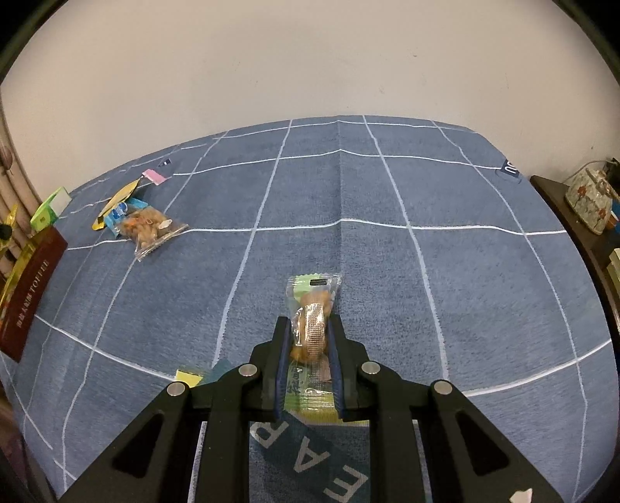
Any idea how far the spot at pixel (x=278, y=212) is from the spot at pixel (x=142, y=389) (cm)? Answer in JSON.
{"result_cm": 17.6}

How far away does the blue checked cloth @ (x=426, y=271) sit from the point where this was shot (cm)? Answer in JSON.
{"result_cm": 14.5}

